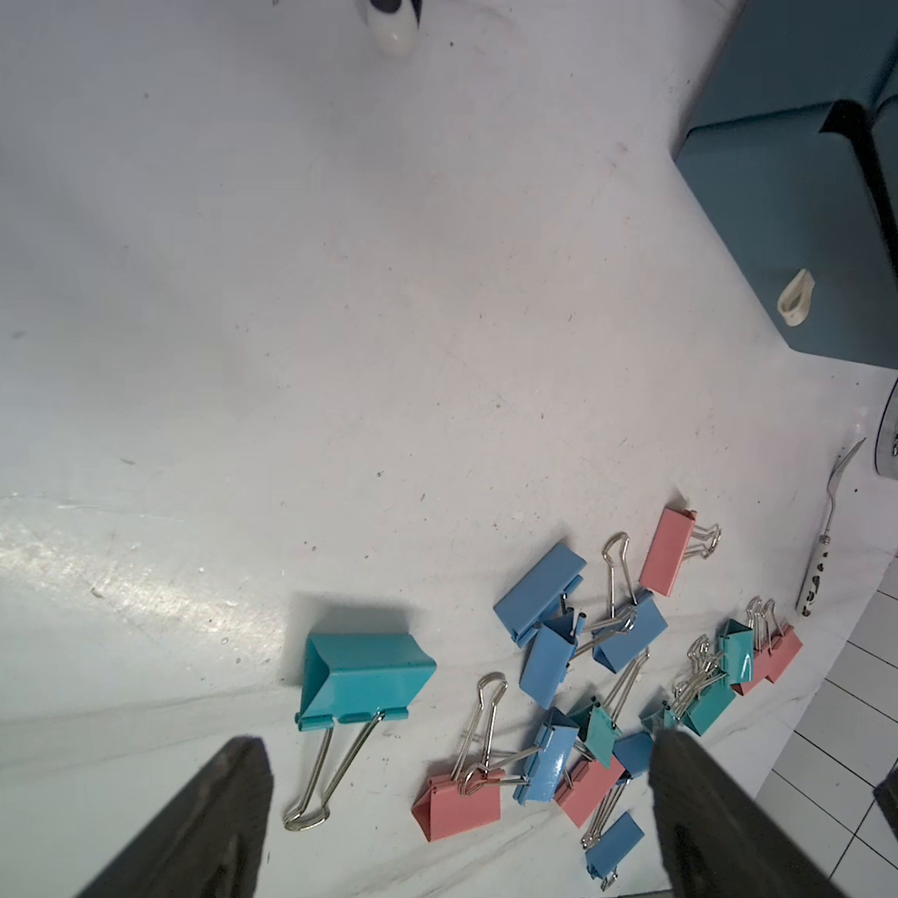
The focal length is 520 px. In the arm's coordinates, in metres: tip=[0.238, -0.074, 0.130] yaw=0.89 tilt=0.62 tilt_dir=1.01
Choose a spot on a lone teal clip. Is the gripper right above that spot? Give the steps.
Lone teal clip: at (369, 670)
Going straight down, the gripper lands at: (254, 503)
Error right in the image ≈ 0.028 m
Error up in the image ≈ -0.068 m
Image right, in the arm's axes = (cos(yaw), sin(yaw)) = (cos(0.89), sin(0.89)) = (0.629, 0.777)
Image up, in the arm's axes = (-sin(yaw), cos(yaw)) = (-0.777, 0.629)
Move = error right × image right + error up × image up = 0.028 × (0.629, 0.777) + (-0.068) × (-0.777, 0.629) = (0.070, -0.021) m
Goal = tip + move = (0.238, -0.074) + (0.070, -0.021) = (0.308, -0.095) m
Distance to move = √(0.070² + (-0.021)²) = 0.073 m
Lined up (within 0.02 m)? 0.073 ≥ 0.02, so no
